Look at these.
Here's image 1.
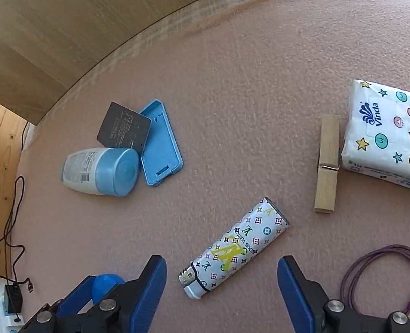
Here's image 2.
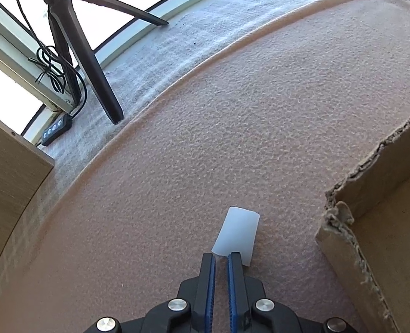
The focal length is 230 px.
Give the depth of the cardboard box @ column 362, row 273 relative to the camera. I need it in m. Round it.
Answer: 0.04m
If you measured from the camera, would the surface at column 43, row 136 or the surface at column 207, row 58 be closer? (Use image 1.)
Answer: the surface at column 207, row 58
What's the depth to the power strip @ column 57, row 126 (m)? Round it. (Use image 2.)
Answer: 0.27m
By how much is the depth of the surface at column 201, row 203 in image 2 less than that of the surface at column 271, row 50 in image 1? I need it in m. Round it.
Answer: 0.03m
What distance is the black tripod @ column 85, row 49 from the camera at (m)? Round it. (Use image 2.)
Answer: 0.19m
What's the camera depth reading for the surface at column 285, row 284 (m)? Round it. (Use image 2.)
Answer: 0.10m
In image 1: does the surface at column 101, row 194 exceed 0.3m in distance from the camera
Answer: no
